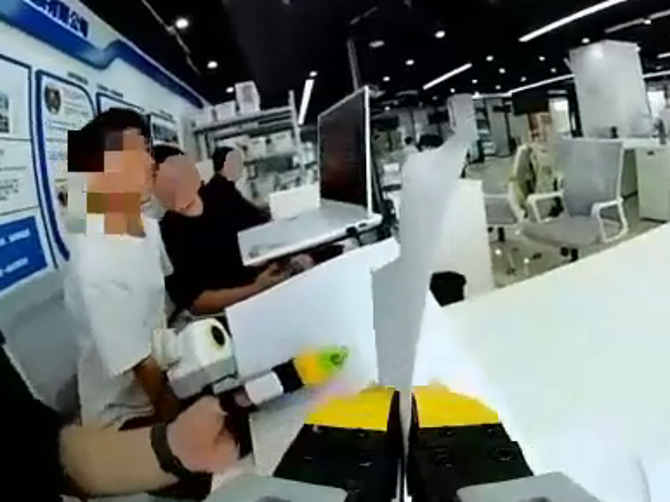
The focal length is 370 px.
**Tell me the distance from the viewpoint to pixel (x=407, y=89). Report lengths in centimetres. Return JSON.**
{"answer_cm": 475.5}

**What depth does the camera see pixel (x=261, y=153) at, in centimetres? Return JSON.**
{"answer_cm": 480.6}

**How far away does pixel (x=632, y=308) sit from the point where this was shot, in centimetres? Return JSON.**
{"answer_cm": 38.7}

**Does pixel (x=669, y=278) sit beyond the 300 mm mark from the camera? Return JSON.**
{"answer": true}

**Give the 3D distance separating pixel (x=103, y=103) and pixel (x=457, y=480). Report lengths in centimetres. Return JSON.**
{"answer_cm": 293.7}

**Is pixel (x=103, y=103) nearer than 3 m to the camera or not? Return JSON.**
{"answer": true}

